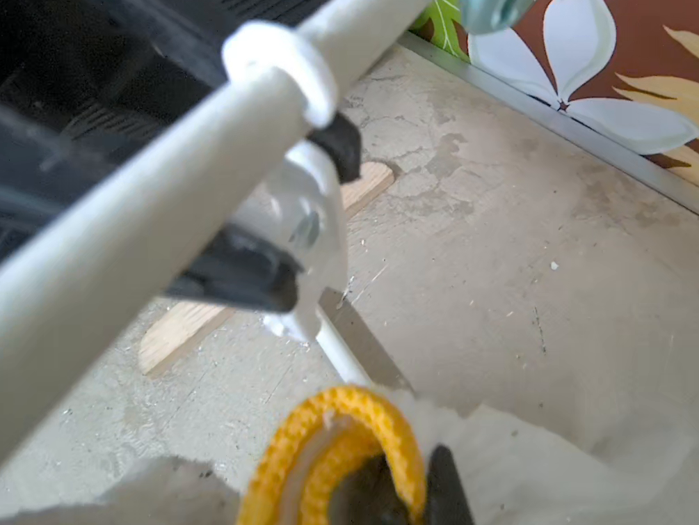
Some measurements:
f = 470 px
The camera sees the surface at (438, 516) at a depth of 7.7 cm.
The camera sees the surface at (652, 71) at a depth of 30.3 cm.
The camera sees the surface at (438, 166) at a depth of 38.2 cm.
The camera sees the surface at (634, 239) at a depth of 30.8 cm.
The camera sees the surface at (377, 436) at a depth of 8.8 cm.
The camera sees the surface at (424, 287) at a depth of 33.6 cm.
